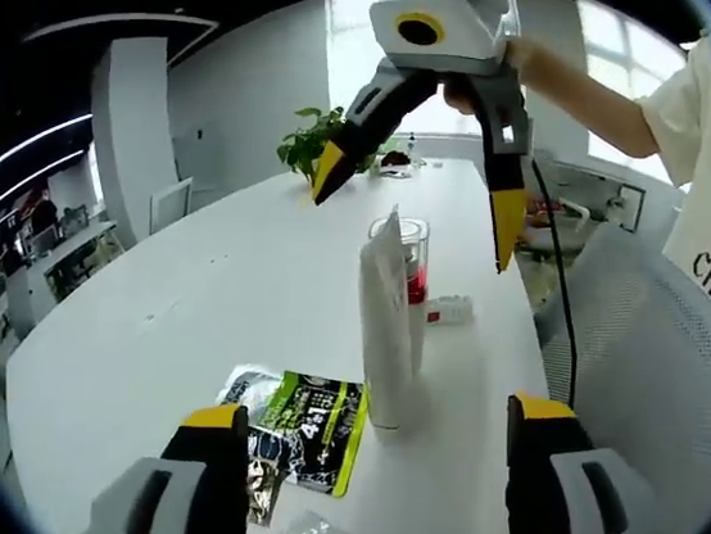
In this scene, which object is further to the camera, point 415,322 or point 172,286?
point 172,286

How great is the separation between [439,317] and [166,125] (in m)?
3.124

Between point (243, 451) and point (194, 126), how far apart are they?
367.9cm

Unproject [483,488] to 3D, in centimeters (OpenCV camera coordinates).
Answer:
(9.8, 17.5, 14.3)

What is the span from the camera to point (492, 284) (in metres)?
0.385

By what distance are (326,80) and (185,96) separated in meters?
1.988

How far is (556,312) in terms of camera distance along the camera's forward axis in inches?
10.82

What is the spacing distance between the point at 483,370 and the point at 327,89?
2.602 meters

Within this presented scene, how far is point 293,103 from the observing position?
2.257 m

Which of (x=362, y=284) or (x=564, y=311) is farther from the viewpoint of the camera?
(x=564, y=311)

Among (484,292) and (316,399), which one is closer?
(316,399)

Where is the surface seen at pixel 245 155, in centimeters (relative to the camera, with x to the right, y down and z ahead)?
(-121.1, -121.5, 263.2)

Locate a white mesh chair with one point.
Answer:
(655, 356)

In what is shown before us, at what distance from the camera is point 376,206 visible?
78.1cm

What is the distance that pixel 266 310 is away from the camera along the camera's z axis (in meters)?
0.381

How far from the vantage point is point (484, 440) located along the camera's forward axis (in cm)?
18.1

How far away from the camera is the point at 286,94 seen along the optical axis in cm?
222.3

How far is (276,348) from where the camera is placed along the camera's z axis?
0.311 m
